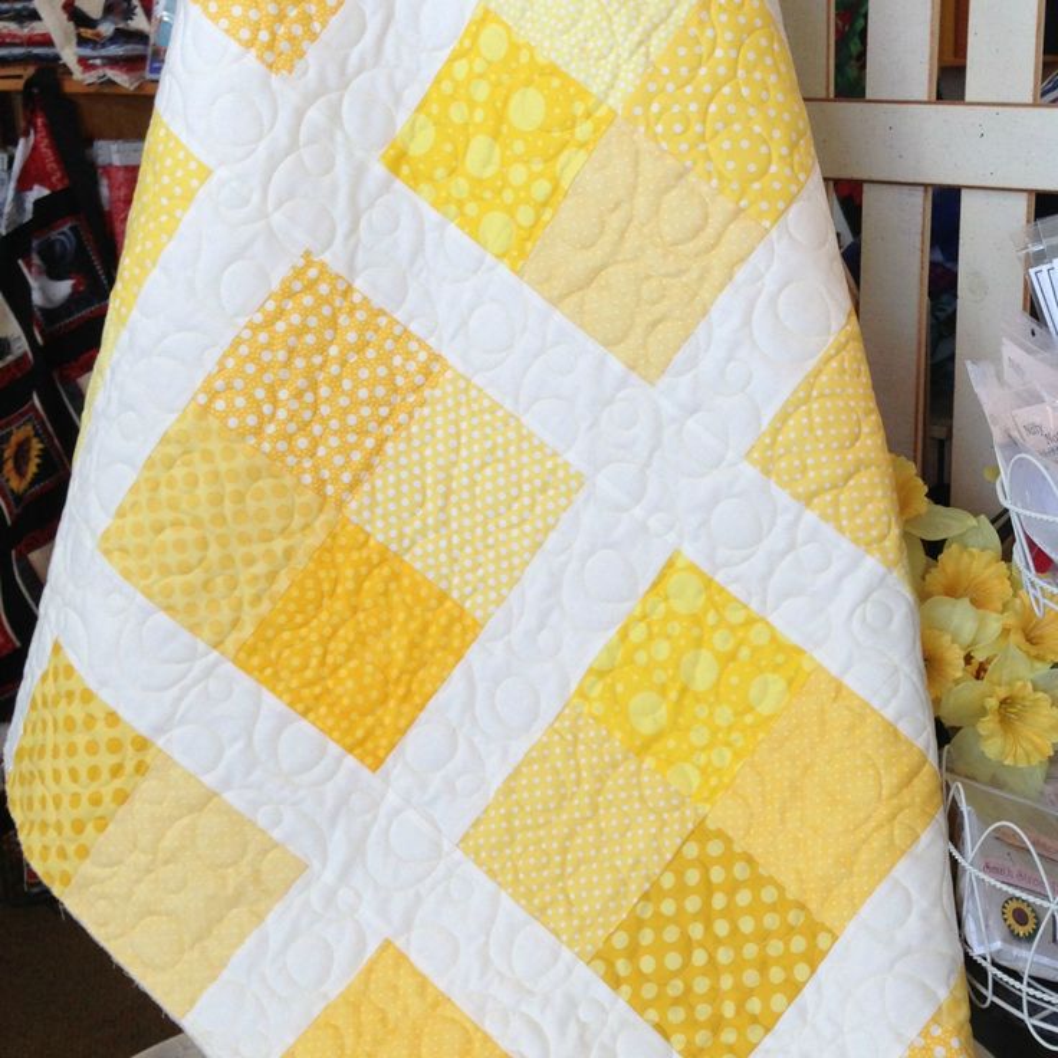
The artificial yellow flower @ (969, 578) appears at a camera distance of 1.23 m.
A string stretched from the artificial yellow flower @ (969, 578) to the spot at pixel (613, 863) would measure 0.30 m.
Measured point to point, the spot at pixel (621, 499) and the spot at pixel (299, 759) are 0.25 m apart.
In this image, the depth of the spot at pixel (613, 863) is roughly 1.14 m.
